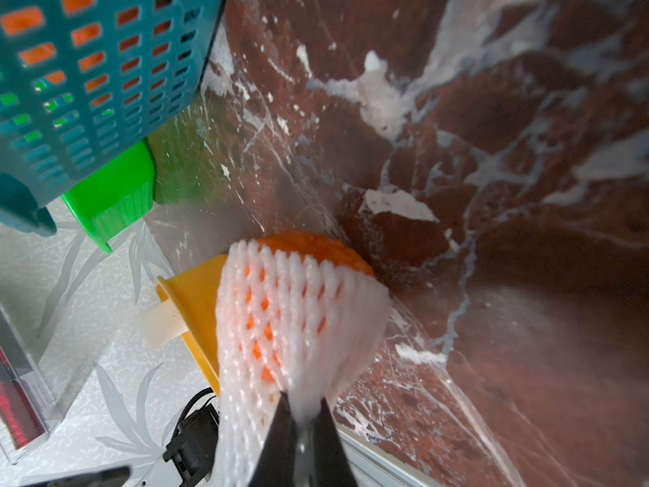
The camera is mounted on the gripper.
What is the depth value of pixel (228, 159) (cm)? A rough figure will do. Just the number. 18
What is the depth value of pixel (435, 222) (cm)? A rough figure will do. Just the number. 9
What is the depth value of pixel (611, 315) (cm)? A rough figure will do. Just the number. 7
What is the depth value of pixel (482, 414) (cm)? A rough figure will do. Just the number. 11
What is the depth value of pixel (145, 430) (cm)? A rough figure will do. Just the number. 63
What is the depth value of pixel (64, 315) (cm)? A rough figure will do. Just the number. 58
